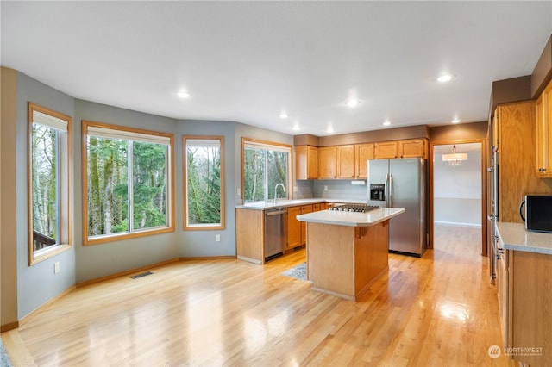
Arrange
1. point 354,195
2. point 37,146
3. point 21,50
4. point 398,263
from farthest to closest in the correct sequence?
1. point 354,195
2. point 398,263
3. point 37,146
4. point 21,50

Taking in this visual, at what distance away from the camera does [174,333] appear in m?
2.35

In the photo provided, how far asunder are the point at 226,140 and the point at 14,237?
9.65 feet

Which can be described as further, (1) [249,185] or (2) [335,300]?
(1) [249,185]

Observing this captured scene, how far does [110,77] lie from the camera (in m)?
2.67

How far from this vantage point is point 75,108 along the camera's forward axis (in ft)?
11.1

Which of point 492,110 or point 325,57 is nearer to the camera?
point 325,57

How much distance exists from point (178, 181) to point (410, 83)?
11.8 ft

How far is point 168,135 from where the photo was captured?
14.3 ft

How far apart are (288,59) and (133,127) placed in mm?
2765

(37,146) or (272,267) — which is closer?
(37,146)

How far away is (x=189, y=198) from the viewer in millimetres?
4574

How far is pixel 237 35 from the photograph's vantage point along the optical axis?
1910 millimetres

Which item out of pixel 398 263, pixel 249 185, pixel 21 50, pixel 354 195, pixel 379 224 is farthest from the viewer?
pixel 354 195

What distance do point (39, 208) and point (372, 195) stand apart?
4.96 meters

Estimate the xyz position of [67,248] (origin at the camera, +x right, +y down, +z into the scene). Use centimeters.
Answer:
(-252, 79, 324)

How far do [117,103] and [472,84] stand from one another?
432 cm

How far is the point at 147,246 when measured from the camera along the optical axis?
4.12 m

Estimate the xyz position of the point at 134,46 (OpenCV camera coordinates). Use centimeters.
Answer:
(-109, -106, 207)

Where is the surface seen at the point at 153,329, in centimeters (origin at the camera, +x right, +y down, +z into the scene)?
(-111, 132, 242)

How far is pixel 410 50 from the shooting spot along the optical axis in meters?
2.14

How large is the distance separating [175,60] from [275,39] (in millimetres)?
942

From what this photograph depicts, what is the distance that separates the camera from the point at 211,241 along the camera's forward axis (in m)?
4.60
